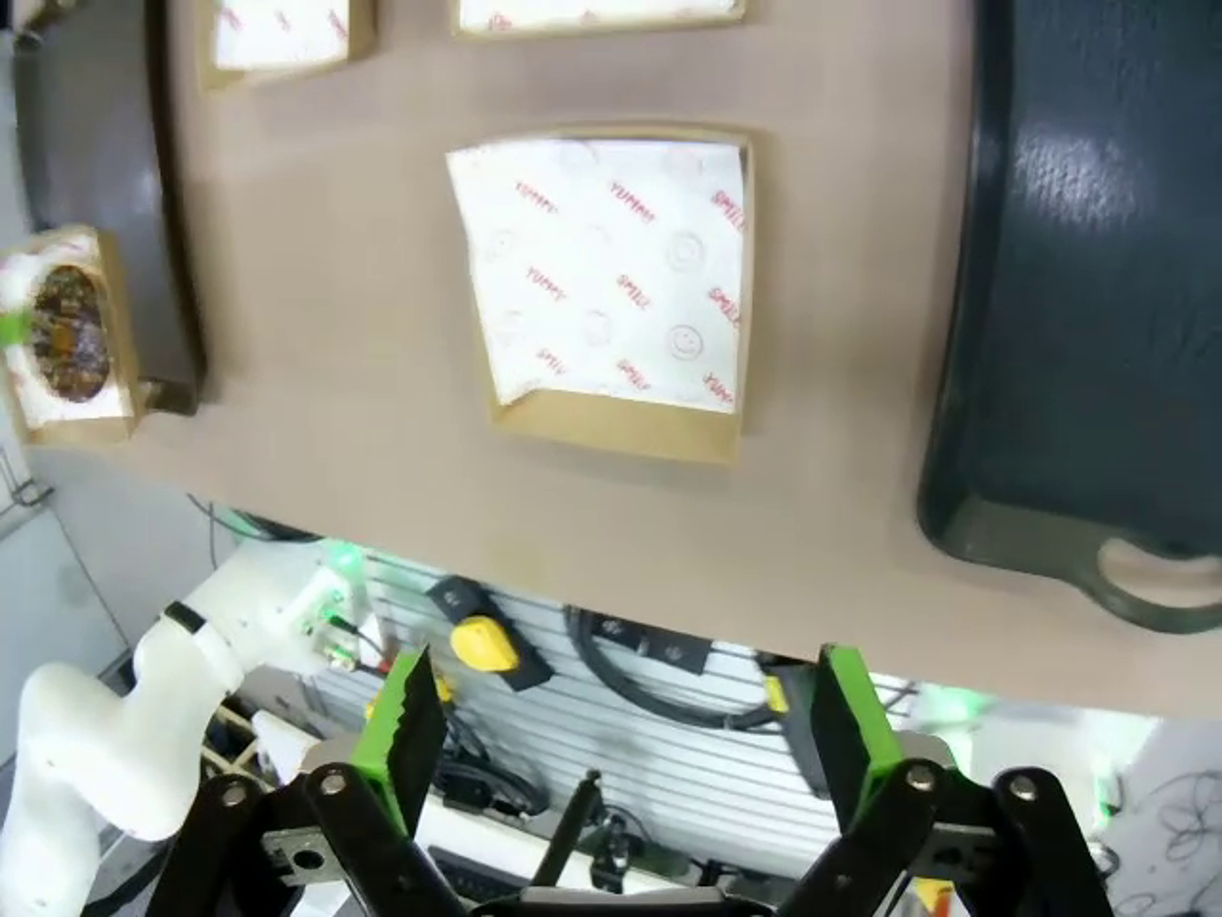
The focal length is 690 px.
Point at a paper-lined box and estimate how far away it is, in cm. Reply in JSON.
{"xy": [608, 234], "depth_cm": 30.5}
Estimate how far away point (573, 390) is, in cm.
35.8
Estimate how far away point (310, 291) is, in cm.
39.3
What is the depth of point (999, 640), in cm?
33.0
